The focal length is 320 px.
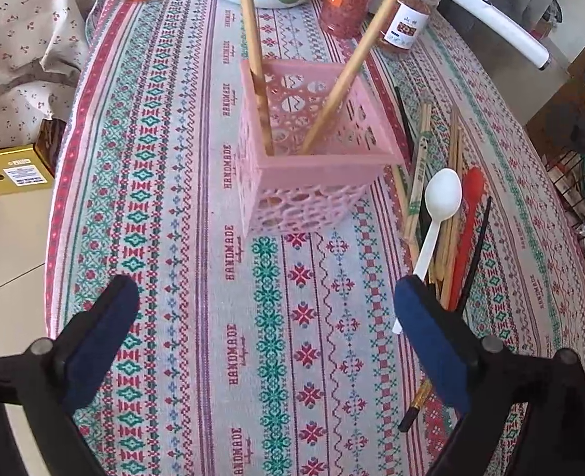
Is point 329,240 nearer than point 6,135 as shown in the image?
Yes

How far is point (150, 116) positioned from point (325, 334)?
223 millimetres

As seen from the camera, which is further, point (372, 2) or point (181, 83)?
point (372, 2)

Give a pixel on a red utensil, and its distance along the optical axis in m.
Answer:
(468, 221), 0.276 m

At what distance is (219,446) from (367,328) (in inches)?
5.13

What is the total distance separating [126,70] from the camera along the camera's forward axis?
25.0 cm

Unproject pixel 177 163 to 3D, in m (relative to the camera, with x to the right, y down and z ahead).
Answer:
(-0.090, -0.057, 0.234)

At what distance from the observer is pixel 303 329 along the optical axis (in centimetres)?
21.3

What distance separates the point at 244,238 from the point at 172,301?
0.067 meters

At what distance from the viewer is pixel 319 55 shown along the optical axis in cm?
32.0

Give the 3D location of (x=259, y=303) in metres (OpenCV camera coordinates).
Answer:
(-0.022, 0.045, 0.212)

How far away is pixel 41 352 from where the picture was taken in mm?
61

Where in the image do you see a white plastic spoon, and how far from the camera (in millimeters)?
(443, 194), 271 millimeters

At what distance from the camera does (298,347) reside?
8.18 inches

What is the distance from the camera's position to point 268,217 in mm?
197

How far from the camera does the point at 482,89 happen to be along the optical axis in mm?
390

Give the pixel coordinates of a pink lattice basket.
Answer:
(310, 154)

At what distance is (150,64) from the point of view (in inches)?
10.20

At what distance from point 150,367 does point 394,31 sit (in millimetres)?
417

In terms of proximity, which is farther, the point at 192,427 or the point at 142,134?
the point at 142,134
